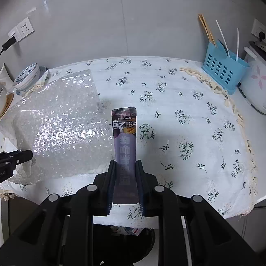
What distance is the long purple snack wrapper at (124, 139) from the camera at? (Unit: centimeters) Estimated at 12.3 cm.
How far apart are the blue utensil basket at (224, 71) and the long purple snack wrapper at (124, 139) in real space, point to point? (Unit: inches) Best guess: 16.4 in.
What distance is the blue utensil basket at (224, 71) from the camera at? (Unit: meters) Somewhere near 0.300 m.
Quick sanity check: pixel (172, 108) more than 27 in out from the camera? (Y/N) N
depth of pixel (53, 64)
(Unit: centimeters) Approximately 45.2 cm.
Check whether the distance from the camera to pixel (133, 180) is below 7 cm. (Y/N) N
